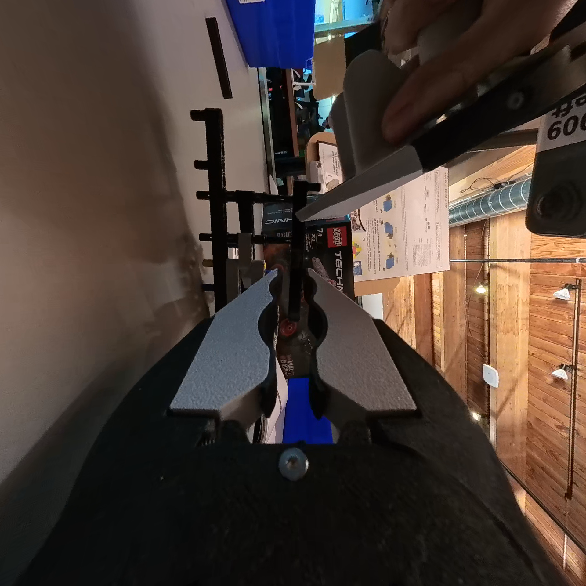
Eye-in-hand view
Comparing how far the spot at (521, 393) and the spot at (112, 380) are from the camera, the farther is the spot at (521, 393).
Comparing how far the spot at (500, 334) and the spot at (76, 72) are from the camera, the farther is the spot at (500, 334).
Comparing how far the spot at (38, 388) and the spot at (284, 269) are from the camera, the farther is the spot at (284, 269).
Seen from the camera, the spot at (109, 206) lies at a depth of 89 mm.
Measured point to point, the spot at (76, 72) and the spot at (109, 206) are 42 mm apart.
